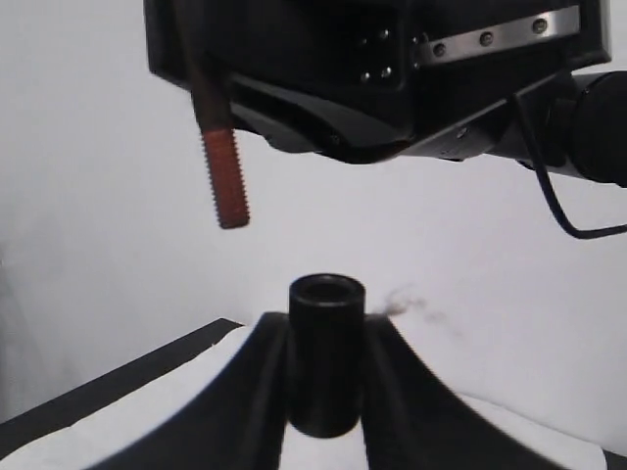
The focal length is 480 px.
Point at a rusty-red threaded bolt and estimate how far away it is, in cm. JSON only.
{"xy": [224, 176], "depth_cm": 13.0}
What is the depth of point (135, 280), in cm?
99.3
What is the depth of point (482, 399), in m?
0.72
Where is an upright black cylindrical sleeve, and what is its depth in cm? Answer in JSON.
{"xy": [327, 388], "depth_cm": 10.5}
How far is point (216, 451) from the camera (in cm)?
6.3
